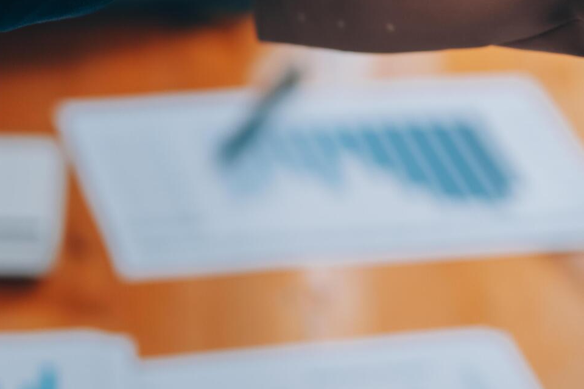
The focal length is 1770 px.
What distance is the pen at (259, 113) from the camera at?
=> I'd say 96.2 centimetres.
